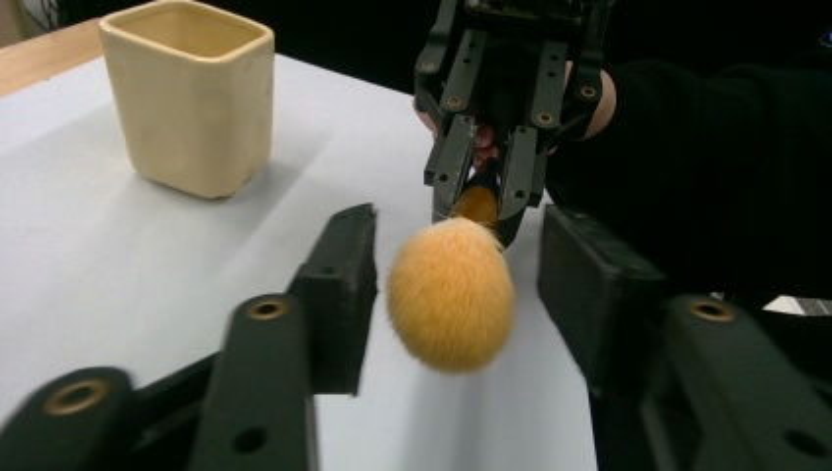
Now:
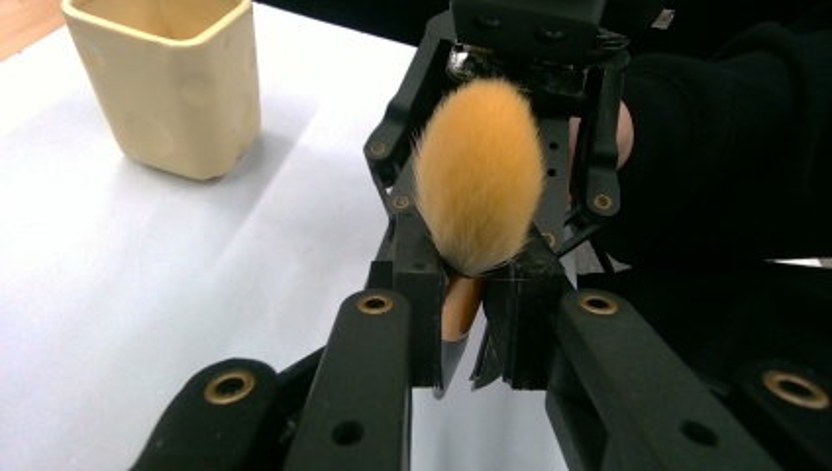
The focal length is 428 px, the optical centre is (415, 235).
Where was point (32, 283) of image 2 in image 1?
[24, 284]
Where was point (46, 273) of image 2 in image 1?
[40, 276]
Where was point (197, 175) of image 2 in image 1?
[204, 193]
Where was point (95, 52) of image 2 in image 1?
[123, 65]
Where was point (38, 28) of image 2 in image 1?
[67, 63]
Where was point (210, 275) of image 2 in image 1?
[208, 288]
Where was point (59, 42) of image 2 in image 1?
[86, 73]
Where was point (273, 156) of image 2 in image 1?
[280, 182]
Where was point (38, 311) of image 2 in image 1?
[26, 311]
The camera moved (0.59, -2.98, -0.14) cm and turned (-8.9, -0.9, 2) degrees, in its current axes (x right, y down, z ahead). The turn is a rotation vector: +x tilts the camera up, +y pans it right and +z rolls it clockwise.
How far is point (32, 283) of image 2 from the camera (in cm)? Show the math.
In image 1: (24, 284)
Lens distortion: small
Corrected for the turn = (24, 284) rotated by (8.9, 0.9, -2) degrees = (40, 230)
Shift in y = 230 - 283 = -53 px
Pixels from centre = 230 - 235 = -5 px
Depth = (focal length * move down - pixels from centre * move ahead) / shift = (428 * (-2.98) - (-5) * (-0.14)) / (-53) = (-1275.44 - 0.7) / (-53) = -1276.14 / (-53) = 24.1 cm
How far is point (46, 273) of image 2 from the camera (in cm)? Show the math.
In image 1: (40, 276)
Lens distortion: small
Corrected for the turn = (40, 276) rotated by (8.9, 0.9, -2) degrees = (54, 222)
Shift in y = 222 - 273 = -51 px
Pixels from centre = 222 - 235 = -13 px
Depth = (focal length * move down - pixels from centre * move ahead) / shift = (428 * (-2.98) - (-13) * (-0.14)) / (-51) = (-1275.44 - 1.82) / (-51) = -1277.26 / (-51) = 25.0 cm
